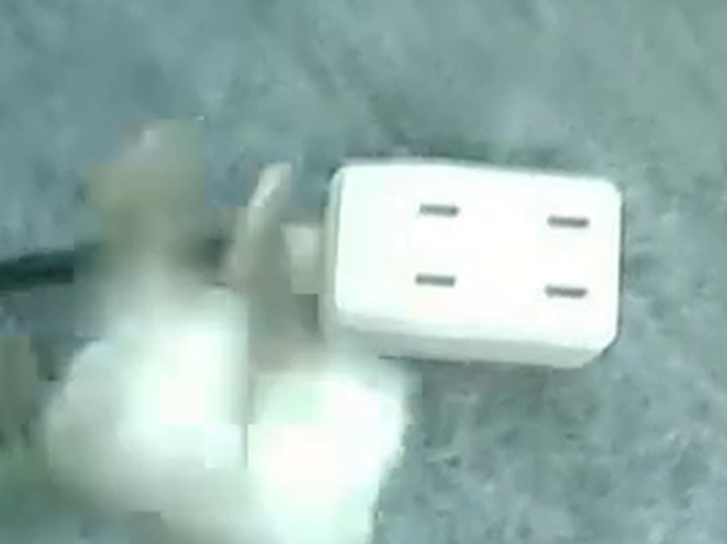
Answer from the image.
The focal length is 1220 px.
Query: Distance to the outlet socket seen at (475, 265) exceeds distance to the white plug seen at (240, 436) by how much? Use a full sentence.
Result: The range offset of the outlet socket seen at (475, 265) beyond the white plug seen at (240, 436) is 9.7 cm.
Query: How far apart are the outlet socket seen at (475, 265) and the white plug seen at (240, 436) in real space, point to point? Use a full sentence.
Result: distance from the outlet socket seen at (475, 265) to the white plug seen at (240, 436) is roughly 10.3 cm
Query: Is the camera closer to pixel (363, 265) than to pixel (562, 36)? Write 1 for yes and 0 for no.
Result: 1
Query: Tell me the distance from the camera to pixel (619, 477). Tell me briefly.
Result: The depth at pixel (619, 477) is 20.9 cm.
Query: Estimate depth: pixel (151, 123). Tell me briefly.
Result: Pixel (151, 123) lies at roughly 21.5 cm from the camera.
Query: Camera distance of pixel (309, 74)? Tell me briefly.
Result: The camera is separated from pixel (309, 74) by 22.1 cm.
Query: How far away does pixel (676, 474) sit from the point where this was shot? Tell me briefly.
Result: The depth of pixel (676, 474) is 21.1 cm.
